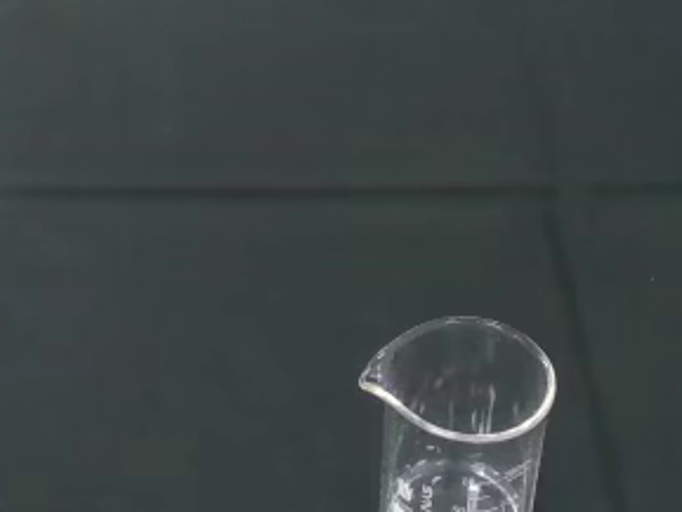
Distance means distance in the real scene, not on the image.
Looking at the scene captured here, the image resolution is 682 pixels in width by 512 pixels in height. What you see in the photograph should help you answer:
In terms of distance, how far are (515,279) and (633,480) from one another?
0.462 ft

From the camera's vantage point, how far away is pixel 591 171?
0.83 meters

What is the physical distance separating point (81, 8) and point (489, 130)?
289mm

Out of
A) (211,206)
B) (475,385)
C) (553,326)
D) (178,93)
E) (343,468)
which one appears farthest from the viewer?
(178,93)

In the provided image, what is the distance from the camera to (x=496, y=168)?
0.83 meters

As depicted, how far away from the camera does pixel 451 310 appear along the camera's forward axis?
736 millimetres

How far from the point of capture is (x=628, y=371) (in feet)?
2.31

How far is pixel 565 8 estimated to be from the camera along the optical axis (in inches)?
37.84

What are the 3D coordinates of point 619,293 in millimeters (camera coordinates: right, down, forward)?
(145, 20, 747)

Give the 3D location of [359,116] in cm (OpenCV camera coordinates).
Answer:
(1.1, -8.4, 86.2)

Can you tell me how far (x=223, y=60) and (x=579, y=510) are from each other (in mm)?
400

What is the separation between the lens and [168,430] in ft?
2.20

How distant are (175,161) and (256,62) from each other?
11.2cm

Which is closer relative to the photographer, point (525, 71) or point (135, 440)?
point (135, 440)

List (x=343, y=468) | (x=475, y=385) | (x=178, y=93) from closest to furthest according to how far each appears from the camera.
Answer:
(x=475, y=385) < (x=343, y=468) < (x=178, y=93)

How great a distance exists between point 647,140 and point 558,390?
0.22m

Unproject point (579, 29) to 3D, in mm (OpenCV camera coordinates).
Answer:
(156, -148, 941)

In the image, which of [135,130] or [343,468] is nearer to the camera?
[343,468]

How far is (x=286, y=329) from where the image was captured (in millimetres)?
724

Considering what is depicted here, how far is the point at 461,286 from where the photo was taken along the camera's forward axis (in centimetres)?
75.0

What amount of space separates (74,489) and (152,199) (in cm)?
20.7

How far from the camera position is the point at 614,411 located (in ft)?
2.24

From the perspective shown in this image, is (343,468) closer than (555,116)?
Yes
